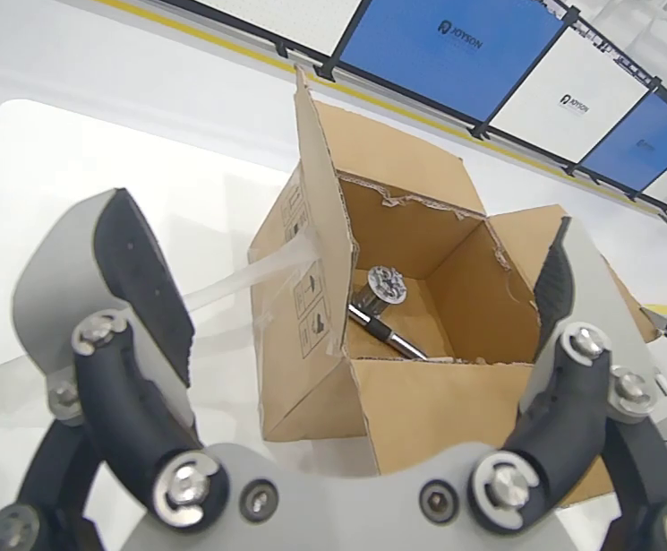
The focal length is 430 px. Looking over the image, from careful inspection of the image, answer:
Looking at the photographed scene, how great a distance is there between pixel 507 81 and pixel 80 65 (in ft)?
9.00

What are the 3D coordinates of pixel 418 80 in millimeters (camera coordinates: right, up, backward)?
(595, 1349, -2786)

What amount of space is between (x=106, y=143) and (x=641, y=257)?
4007mm

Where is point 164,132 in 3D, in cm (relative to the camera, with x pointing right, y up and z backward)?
(-65.3, 54.6, -159.1)

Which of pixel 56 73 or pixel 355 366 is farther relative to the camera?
pixel 56 73

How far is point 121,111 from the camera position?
1541 mm

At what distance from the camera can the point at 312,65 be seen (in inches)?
101.67

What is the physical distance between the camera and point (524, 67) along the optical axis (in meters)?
2.87

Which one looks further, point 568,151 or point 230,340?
point 568,151

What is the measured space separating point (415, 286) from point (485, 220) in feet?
0.50

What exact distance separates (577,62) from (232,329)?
3.50m

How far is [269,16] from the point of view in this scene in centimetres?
222.4

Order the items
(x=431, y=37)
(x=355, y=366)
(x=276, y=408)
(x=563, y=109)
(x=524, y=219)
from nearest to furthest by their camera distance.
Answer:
(x=355, y=366)
(x=276, y=408)
(x=524, y=219)
(x=431, y=37)
(x=563, y=109)

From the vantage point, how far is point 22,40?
58.75 inches

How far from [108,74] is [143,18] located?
61.6 centimetres

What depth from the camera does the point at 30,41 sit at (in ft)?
4.95

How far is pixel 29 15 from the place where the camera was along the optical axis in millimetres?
1581

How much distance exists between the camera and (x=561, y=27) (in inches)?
104.38

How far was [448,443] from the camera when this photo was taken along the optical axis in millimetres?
323

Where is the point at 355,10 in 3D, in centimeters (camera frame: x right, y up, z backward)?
(13.0, 156.0, -230.4)

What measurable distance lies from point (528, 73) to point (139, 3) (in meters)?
2.63

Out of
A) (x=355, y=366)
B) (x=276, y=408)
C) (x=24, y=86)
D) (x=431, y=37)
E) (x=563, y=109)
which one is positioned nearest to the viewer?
(x=355, y=366)
